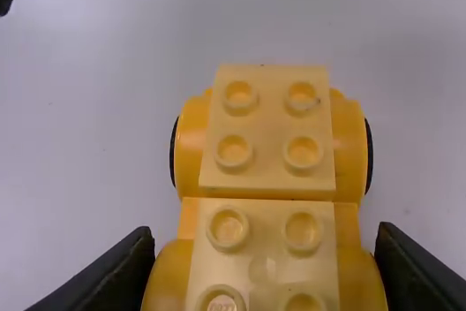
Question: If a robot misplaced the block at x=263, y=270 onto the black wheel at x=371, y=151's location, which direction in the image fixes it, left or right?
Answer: left

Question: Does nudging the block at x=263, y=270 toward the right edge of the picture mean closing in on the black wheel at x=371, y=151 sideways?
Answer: yes

